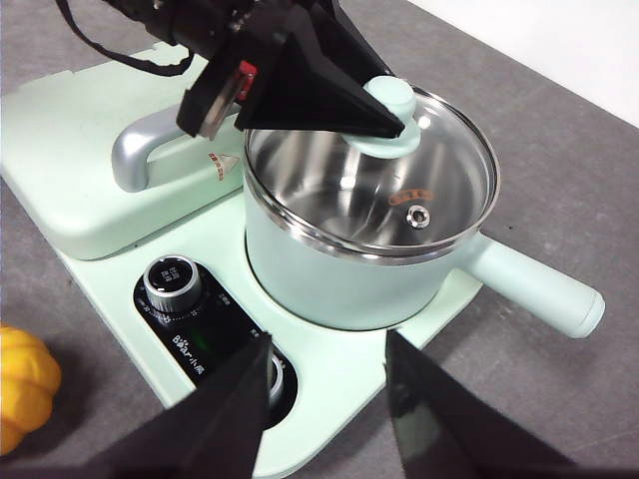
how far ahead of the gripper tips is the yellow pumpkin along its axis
Roughly 11.7 centimeters

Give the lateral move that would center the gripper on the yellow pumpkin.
Left: 17.7 centimeters

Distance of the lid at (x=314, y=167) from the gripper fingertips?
Roughly 19.2 centimeters

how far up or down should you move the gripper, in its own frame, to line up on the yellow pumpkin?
Down: 10.0 centimeters

